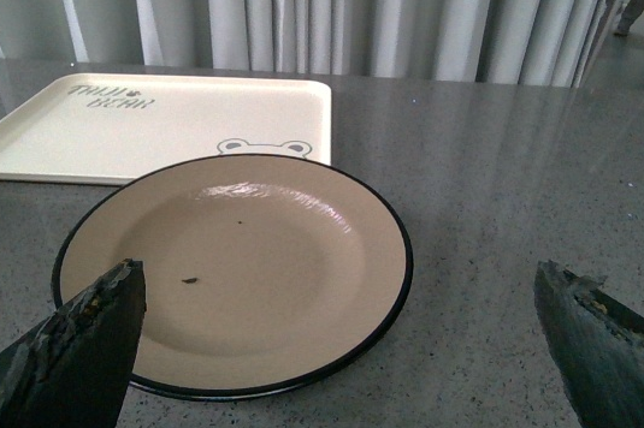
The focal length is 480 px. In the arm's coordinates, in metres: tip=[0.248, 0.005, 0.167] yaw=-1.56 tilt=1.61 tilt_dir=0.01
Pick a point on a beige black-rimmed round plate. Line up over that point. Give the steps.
Beige black-rimmed round plate: pixel (278, 260)
Going straight down, the gripper lands: below the picture
Error right in the picture ≈ -0.021 m
Error up in the picture ≈ 0.195 m
Picture right, in the arm's axes = (cos(yaw), sin(yaw)) = (cos(-1.56), sin(-1.56)) = (0.011, -1.000)
Picture up, in the arm's axes = (-sin(yaw), cos(yaw)) = (1.000, 0.011)
Move = error right × picture right + error up × picture up = -0.021 × (0.011, -1.000) + 0.195 × (1.000, 0.011) = (0.195, 0.023) m
New position = tip + move = (0.248, 0.005) + (0.195, 0.023) = (0.443, 0.028) m
Length of the move = √(0.195² + 0.023²) = 0.196 m
Lined up before the move (within 0.02 m)? 0.196 ≥ 0.02, so no
